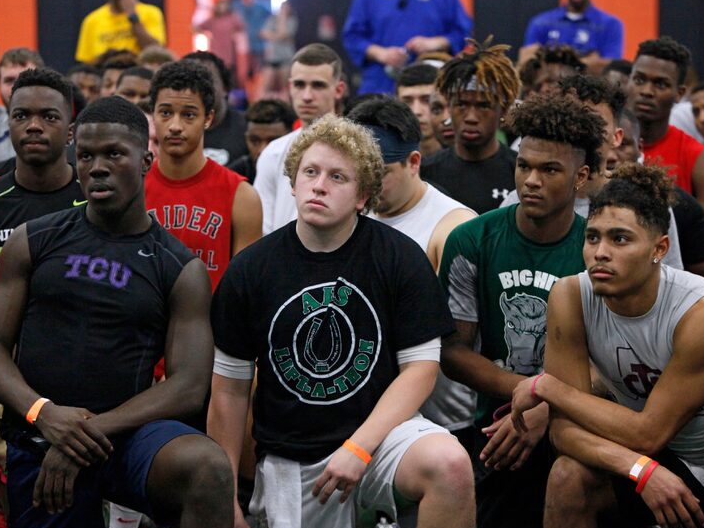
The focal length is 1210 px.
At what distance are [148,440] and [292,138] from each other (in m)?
2.90

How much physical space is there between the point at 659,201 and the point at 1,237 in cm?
263

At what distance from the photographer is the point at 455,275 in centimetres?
494

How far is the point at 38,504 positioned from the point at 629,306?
2.17 metres

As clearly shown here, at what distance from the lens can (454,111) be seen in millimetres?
6372

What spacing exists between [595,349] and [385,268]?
85 centimetres

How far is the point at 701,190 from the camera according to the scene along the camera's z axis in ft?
22.1

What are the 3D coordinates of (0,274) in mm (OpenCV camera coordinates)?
(-1216, 36, 4175)

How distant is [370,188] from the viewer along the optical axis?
14.8 ft

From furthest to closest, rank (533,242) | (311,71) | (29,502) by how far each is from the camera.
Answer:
(311,71), (533,242), (29,502)

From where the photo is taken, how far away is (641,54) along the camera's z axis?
743 cm

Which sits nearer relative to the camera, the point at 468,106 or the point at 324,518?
the point at 324,518

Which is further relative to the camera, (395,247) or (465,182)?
(465,182)

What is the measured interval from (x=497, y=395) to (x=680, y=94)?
3.53 m

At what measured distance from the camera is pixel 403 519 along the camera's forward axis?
4.32 meters

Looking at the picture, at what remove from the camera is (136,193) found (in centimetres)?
429

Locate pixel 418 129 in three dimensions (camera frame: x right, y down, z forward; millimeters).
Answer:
(307, -622, 5599)

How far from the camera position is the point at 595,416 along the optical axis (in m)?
4.34

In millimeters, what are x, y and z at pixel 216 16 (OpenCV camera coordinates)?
(-1296, -2367, 11573)

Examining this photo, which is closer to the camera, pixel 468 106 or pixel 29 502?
pixel 29 502

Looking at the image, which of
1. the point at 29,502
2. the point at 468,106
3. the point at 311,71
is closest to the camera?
the point at 29,502

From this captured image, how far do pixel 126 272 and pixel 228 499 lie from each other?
2.83ft

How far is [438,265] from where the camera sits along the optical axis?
5219mm
